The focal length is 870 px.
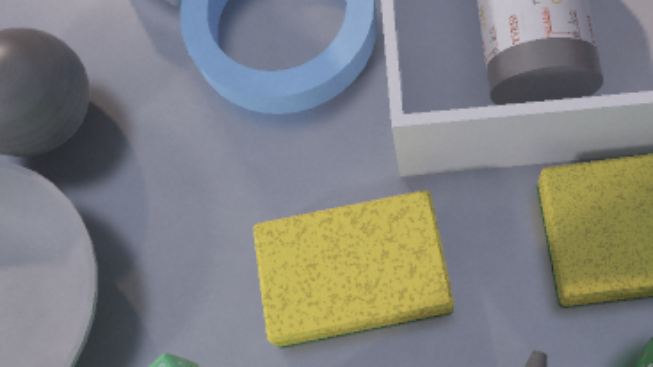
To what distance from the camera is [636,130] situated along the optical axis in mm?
404

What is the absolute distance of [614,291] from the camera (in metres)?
0.40

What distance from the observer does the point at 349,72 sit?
458mm

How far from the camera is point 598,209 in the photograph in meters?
0.41

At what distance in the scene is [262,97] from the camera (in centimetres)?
45.0

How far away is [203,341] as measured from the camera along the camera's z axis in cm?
44.3
